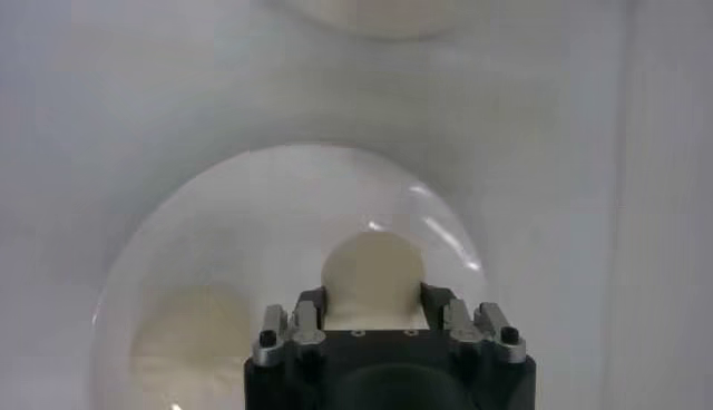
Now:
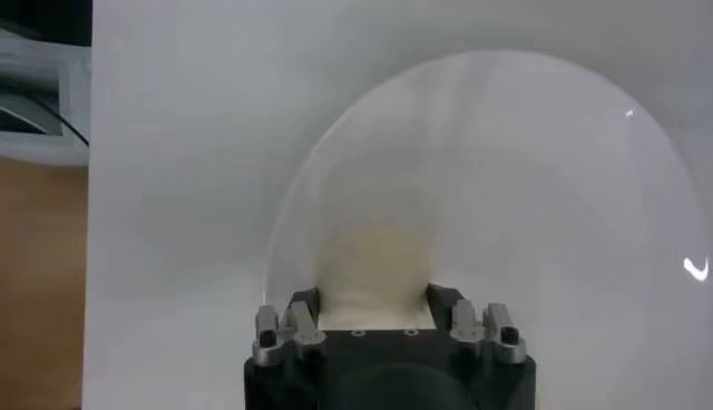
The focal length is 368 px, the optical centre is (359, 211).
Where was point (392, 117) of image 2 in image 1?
[213, 200]
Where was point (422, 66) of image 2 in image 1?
[236, 158]
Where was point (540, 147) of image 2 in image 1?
[350, 218]
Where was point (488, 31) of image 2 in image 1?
[307, 122]
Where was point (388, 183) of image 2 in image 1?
[214, 253]
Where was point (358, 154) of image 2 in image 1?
[182, 231]
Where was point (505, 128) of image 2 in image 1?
[317, 204]
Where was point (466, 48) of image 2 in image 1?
[287, 136]
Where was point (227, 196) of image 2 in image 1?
[64, 268]
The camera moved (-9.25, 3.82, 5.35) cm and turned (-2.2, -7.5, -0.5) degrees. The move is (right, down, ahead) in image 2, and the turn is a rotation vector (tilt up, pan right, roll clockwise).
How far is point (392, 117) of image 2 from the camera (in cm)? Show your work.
Same point in image 1: (213, 200)
Lens distortion: small
Corrected for the turn = (213, 200) rotated by (2.2, 7.5, 0.5) degrees = (266, 186)
Disparity in x = 266 - 392 = -126 px
Pixels from centre = 266 - 359 = -93 px
Depth = (focal length * move right - pixels from centre * move ahead) / disparity = (368 * (-9.25) - (-93) * 5.35) / (-126) = (-3404 - (-497.55)) / (-126) = -2906.45 / (-126) = 23.1 cm
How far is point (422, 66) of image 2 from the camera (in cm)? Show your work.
Same point in image 1: (236, 158)
Lens distortion: small
Corrected for the turn = (236, 158) rotated by (2.2, 7.5, 0.5) degrees = (288, 145)
Disparity in x = 288 - 422 = -134 px
Pixels from centre = 288 - 359 = -71 px
Depth = (focal length * move right - pixels from centre * move ahead) / disparity = (368 * (-9.25) - (-71) * 5.35) / (-134) = (-3404 - (-379.85)) / (-134) = -3024.15 / (-134) = 22.6 cm
